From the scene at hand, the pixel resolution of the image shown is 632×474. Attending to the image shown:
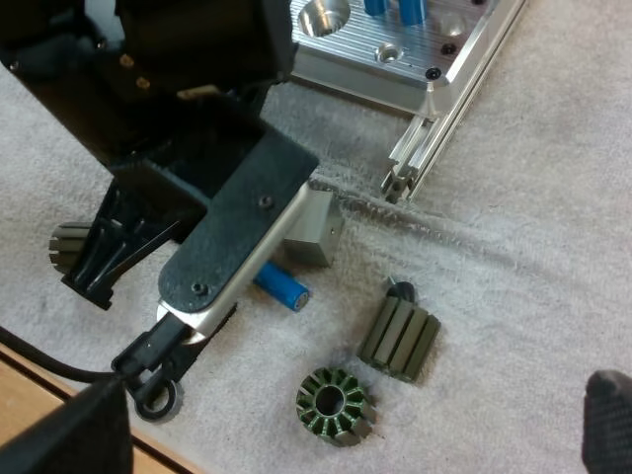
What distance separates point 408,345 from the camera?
0.357 meters

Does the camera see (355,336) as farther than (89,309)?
No

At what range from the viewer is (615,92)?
42.9cm

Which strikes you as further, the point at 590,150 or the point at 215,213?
the point at 590,150

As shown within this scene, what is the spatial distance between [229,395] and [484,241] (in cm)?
19.9

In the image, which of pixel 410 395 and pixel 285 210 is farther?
pixel 410 395

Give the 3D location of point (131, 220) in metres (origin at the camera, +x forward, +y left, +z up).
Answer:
(0.299, 0.095, 0.013)

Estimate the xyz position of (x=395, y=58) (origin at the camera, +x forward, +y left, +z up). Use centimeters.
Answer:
(41.7, -5.0, 13.0)

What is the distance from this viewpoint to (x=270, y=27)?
210mm

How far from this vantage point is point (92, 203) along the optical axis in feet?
1.644

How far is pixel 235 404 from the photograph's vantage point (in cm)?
39.8

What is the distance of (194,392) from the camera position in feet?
1.340

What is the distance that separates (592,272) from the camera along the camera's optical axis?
37.9 cm

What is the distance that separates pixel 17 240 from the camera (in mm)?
504

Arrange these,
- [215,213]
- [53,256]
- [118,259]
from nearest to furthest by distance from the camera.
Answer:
[215,213] → [118,259] → [53,256]

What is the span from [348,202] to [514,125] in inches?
5.22

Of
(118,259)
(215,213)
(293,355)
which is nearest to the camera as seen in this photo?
(215,213)

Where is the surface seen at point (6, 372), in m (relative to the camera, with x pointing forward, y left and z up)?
(0.452, 0.236, -0.094)

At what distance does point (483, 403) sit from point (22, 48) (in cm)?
29.9

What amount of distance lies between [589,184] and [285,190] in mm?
246

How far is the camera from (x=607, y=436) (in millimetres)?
96

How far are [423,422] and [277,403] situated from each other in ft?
0.307
